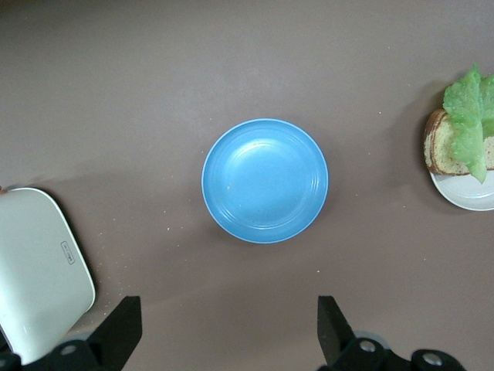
The correct sideways move for the gripper to line up with the toast slice is to the right.
If the robot picked up the blue plate at (266, 178), it would carry it to the toast slice by moving it to the right in the frame.
